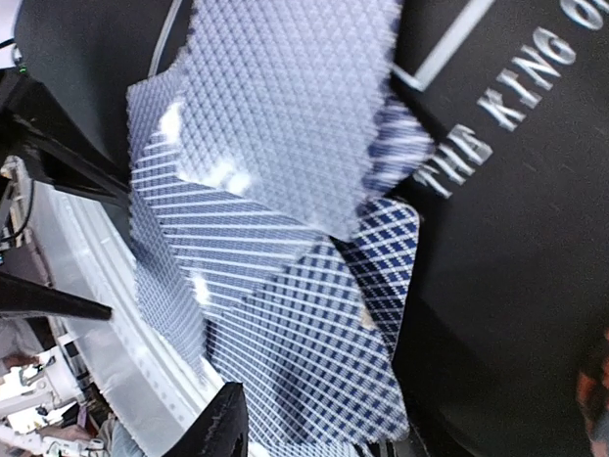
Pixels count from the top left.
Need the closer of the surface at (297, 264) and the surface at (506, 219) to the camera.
The surface at (506, 219).
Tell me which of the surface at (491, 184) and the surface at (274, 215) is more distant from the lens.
The surface at (274, 215).
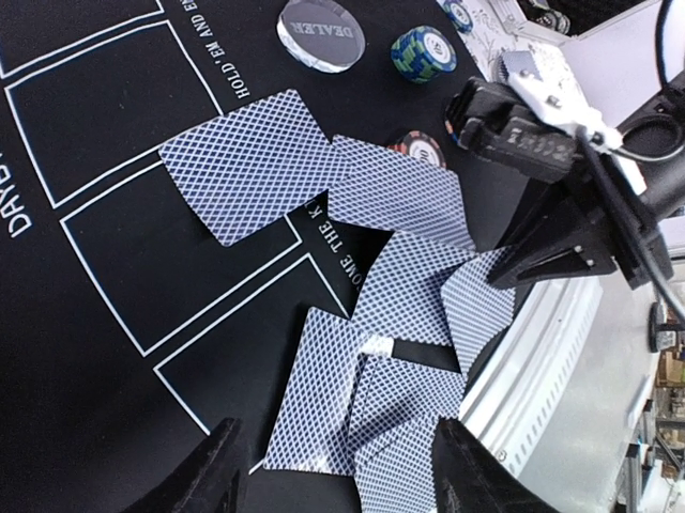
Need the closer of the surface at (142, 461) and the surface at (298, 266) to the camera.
The surface at (142, 461).
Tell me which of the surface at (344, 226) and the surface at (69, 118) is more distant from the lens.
The surface at (344, 226).
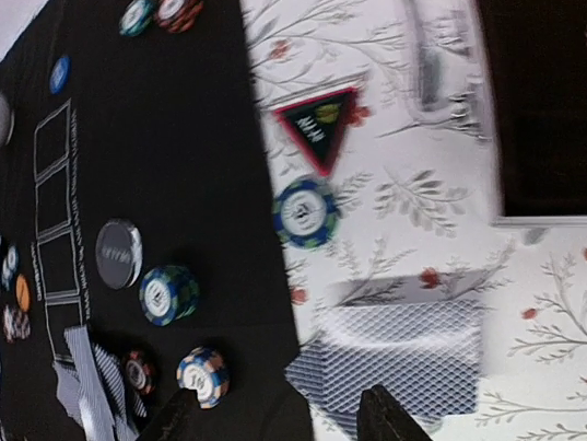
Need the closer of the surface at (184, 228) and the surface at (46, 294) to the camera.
The surface at (184, 228).
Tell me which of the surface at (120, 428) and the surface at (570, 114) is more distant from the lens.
The surface at (120, 428).
